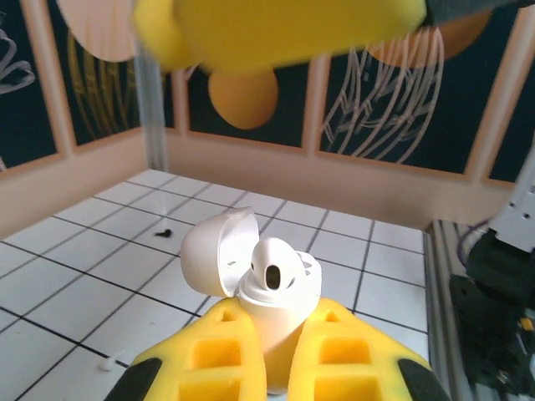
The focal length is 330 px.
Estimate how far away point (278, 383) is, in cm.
8.3
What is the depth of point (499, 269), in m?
0.383
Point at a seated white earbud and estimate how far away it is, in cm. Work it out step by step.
Pixel: (276, 263)
Opposite edges: (259, 242), (289, 285)
Size in pixels = √((289 − 259)² + (285 − 242)²) = 52 px
Actual size ≈ 1.3 cm
Depth = focal length × actual size ÷ size in pixels = 330 × 1.3 ÷ 52 = 8.2 cm
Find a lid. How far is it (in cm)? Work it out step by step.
Pixel: (216, 250)
Opposite edges: (202, 293), (231, 211)
Size in pixels = √((231 − 202)² + (293 − 211)²) = 87 px
Actual size ≈ 2.3 cm
Depth = focal length × actual size ÷ size in pixels = 330 × 2.3 ÷ 87 = 8.7 cm
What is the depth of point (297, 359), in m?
0.063
